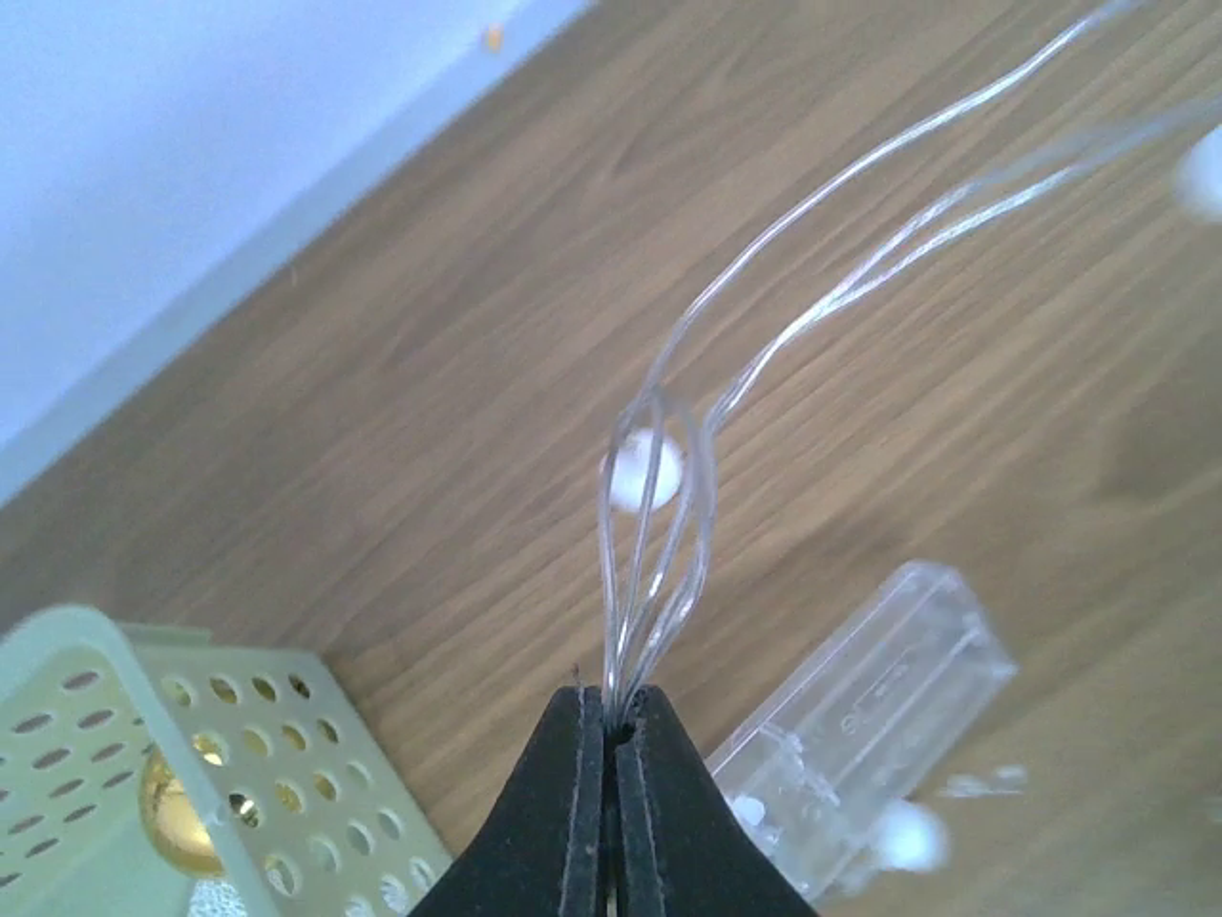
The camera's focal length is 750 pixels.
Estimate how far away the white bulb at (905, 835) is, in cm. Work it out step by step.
Actual size ≈ 1.7 cm
Edges: (875, 832), (947, 841)
Apparent size = √((947 - 875)² + (841 - 832)²) = 73 px
Depth = focal length · actual size / apparent size = 750 · 1.7 / 73 = 17.5 cm
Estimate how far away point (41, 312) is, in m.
0.27
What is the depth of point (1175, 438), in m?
0.19
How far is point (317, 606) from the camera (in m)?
0.23
